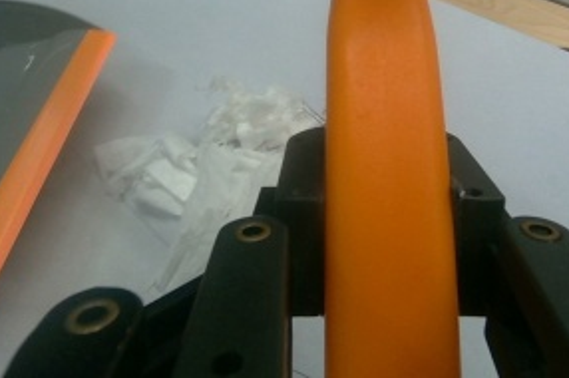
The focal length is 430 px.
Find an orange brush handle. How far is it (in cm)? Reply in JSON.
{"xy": [392, 295], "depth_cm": 7.0}
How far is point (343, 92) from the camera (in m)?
0.086
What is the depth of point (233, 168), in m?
0.227
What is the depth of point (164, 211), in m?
0.239
